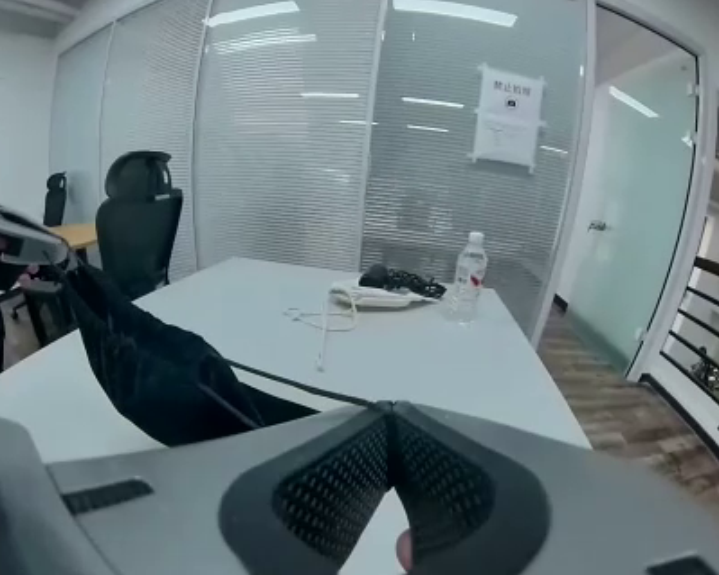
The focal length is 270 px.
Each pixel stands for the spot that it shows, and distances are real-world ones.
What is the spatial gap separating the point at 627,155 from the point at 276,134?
2428mm

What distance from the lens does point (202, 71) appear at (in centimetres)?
124.9

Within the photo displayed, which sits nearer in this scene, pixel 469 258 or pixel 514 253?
pixel 469 258

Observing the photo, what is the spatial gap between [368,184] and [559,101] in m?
1.070

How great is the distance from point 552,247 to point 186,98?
2.292 metres

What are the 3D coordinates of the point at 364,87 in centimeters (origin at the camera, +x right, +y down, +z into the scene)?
(0.3, -97.2, 114.0)

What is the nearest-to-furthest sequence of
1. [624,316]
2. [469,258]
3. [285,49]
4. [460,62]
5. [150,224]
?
[469,258], [150,224], [460,62], [285,49], [624,316]

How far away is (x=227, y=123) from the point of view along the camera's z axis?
4.373 ft

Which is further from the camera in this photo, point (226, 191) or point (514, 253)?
point (226, 191)

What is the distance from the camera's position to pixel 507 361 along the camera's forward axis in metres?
0.487

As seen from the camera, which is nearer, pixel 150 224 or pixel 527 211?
pixel 150 224

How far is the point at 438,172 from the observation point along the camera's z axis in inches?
47.76

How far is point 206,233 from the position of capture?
1595 millimetres

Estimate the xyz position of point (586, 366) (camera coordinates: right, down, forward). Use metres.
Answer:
(1.625, 0.606, 1.544)

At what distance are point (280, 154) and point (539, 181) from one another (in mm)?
1349

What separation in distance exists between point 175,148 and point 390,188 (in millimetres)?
1364

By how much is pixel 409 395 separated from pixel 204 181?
1.675 meters

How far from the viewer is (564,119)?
979 millimetres

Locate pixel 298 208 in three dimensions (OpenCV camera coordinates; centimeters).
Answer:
(-33.3, -42.0, 141.8)

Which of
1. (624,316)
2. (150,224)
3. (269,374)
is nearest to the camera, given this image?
(269,374)

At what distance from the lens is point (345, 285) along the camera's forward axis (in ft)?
2.204

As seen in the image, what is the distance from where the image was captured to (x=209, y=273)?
33.65 inches

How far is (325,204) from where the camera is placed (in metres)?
1.382
